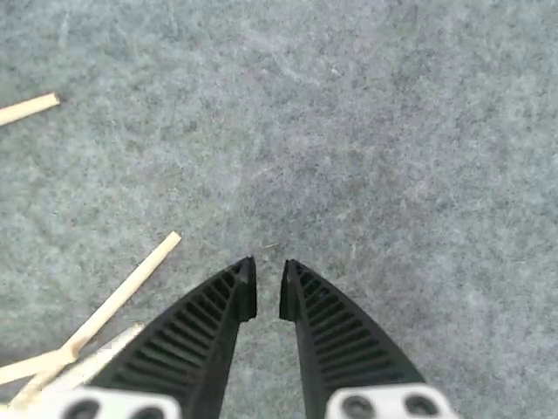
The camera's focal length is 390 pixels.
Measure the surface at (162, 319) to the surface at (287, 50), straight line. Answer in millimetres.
115 mm.
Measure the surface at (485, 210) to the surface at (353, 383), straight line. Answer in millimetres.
101 mm.
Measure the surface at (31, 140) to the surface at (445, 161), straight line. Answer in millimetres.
163 mm.
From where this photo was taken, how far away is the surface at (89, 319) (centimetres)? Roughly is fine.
15 cm.
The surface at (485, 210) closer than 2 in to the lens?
No.
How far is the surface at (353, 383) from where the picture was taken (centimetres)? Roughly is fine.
8 cm.
